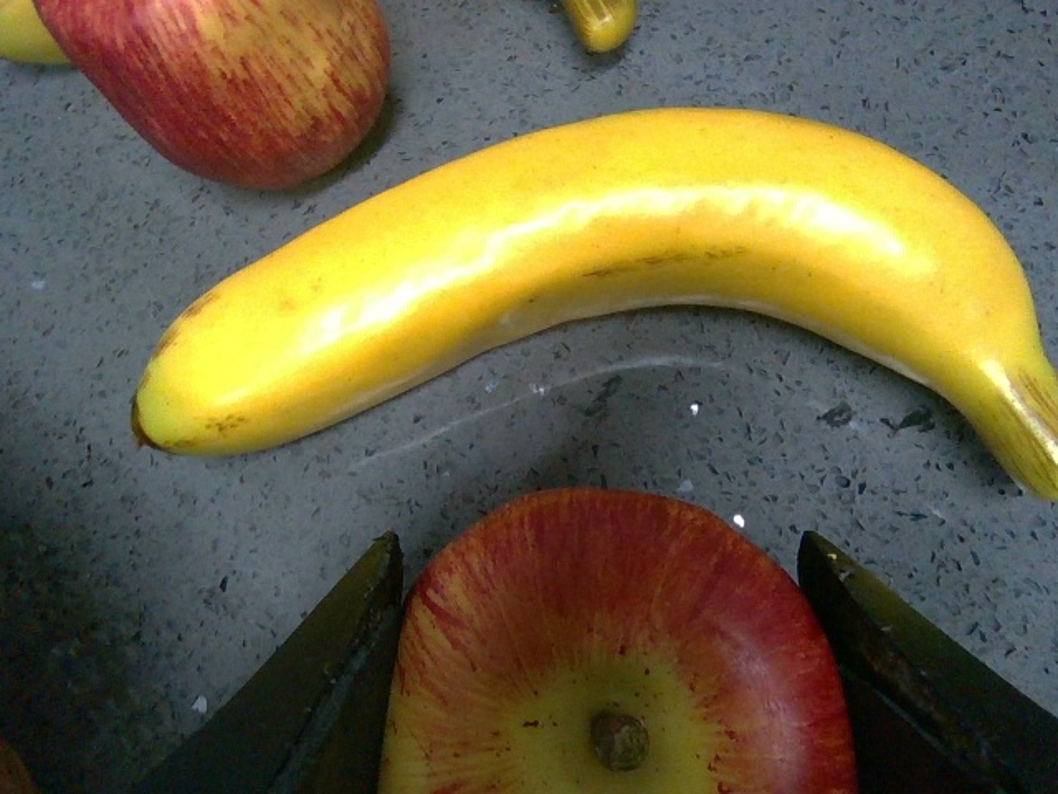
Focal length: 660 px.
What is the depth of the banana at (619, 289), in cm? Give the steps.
True size ≈ 15.7 cm
Endpoints: (241, 270), (1033, 311)
Size in pixels = √((1033 - 241)² + (311 - 270)²) = 793 px
Depth = focal length × true size / size in pixels = 660 × 15.7 / 793 = 13.1 cm
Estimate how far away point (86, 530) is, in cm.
15.9
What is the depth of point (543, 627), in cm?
7.9
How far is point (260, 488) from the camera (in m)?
0.16
